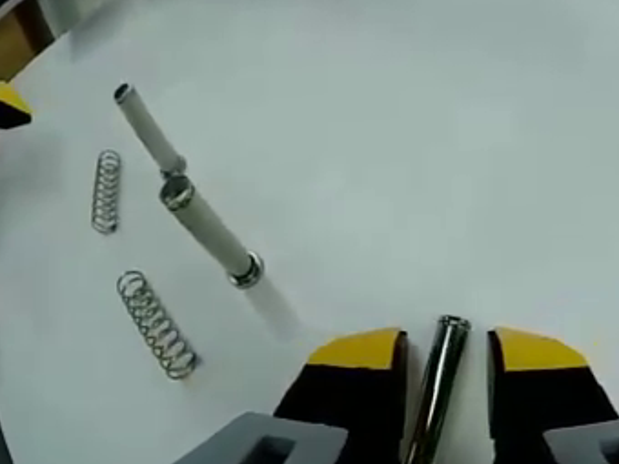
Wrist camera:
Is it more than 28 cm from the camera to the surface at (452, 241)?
no
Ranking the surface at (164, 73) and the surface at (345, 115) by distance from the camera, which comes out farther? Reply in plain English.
When the surface at (164, 73) and the surface at (345, 115) are compared by camera distance, the farther is the surface at (164, 73).
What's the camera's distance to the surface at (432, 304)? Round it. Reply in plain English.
The surface at (432, 304) lies at roughly 13 cm from the camera.
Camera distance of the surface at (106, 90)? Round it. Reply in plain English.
The distance between the camera and the surface at (106, 90) comes out to 29 cm.
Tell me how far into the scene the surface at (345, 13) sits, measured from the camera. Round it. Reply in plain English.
The depth of the surface at (345, 13) is 25 cm.
